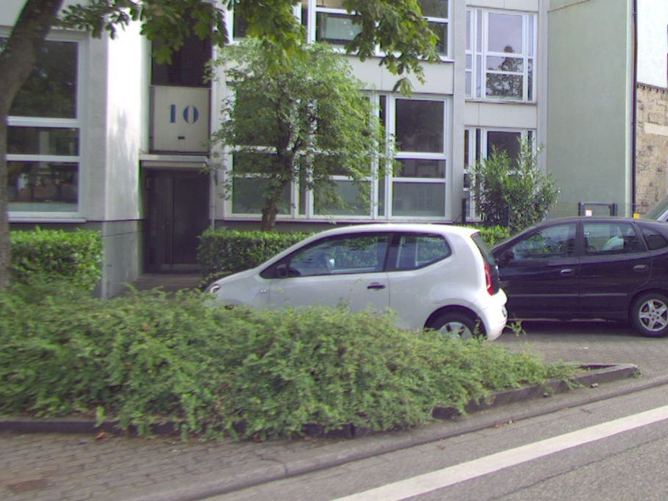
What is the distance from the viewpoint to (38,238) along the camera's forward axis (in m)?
11.0

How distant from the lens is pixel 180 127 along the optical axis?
17.2 meters

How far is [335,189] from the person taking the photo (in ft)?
48.1

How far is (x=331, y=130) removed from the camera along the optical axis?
43.6 ft

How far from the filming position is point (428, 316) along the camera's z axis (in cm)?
787

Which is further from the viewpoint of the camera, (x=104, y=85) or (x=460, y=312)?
(x=104, y=85)

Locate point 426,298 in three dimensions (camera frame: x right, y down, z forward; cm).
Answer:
(98, 49, 767)

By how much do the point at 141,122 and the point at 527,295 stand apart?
32.1 ft

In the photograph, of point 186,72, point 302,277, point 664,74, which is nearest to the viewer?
point 302,277

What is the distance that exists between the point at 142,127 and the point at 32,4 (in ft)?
30.3

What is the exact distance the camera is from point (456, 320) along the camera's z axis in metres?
7.65

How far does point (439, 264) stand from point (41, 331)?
3687mm

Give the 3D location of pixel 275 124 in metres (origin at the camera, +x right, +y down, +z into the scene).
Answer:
(-1.07, -2.26, 13.91)

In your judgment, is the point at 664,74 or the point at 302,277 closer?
the point at 302,277

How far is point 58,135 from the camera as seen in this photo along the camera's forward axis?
527 inches

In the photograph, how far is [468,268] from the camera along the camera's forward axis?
764 centimetres

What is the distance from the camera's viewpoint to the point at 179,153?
15.8 m

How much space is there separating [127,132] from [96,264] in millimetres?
3358

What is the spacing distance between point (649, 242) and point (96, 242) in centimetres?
850

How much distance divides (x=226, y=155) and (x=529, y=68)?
11.1 metres

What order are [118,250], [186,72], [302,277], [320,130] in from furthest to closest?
[186,72]
[320,130]
[118,250]
[302,277]

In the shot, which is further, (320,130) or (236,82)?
(320,130)

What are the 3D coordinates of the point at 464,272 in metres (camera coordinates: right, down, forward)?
(1.38, 0.23, 7.63)
